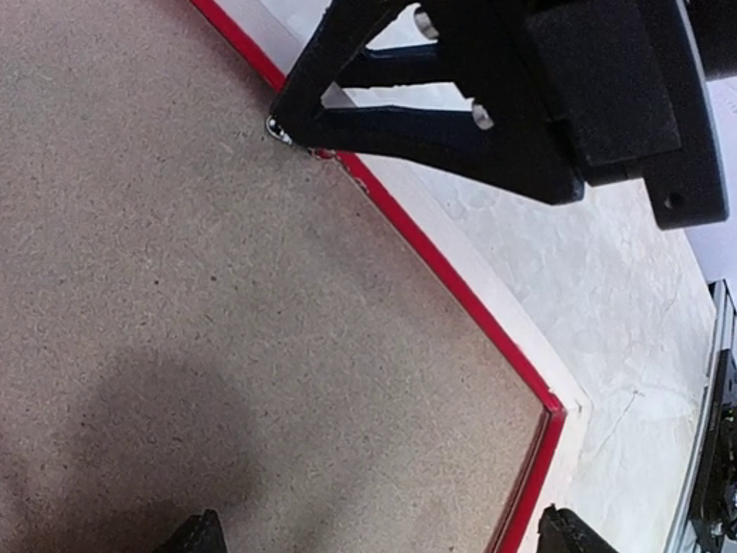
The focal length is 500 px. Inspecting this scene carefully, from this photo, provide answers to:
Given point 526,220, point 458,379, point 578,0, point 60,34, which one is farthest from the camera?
point 526,220

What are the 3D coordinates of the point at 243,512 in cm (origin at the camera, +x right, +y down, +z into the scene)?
(-3.0, 5.5, 10.6)

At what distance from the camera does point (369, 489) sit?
129 millimetres

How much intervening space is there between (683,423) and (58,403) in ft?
1.177

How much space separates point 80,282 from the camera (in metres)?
0.099

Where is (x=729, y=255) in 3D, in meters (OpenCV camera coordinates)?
(0.399, -0.026, 0.456)

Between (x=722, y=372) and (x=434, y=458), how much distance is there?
1.206ft

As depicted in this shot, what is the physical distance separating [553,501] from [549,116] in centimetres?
14.5

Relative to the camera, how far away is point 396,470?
5.37 inches

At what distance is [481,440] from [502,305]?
48 mm

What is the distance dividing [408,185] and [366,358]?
0.195ft

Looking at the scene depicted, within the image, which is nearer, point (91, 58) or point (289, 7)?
point (91, 58)

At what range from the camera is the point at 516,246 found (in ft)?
0.707

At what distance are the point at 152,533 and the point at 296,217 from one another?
0.090 metres

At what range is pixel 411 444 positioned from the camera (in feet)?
0.467

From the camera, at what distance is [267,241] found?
131 mm

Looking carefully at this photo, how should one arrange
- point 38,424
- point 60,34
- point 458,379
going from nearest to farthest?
1. point 38,424
2. point 60,34
3. point 458,379

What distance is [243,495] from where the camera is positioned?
10.8cm

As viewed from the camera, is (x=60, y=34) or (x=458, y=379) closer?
(x=60, y=34)

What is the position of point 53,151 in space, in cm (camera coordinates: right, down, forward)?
(-7.6, -3.1, 10.2)

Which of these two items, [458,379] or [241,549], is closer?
[241,549]

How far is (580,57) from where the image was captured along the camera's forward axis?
6.9 centimetres

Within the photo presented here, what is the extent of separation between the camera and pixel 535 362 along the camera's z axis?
177 millimetres
